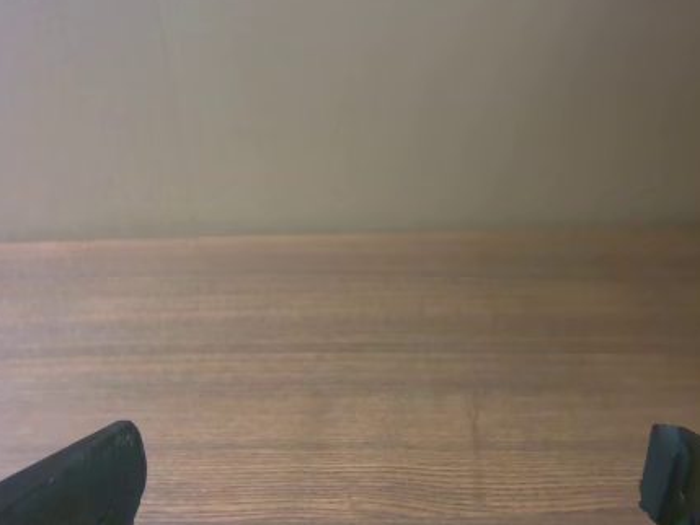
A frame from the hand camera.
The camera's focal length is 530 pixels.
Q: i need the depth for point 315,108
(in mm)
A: 587
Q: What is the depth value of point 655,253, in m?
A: 0.539
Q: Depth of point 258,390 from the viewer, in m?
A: 0.393
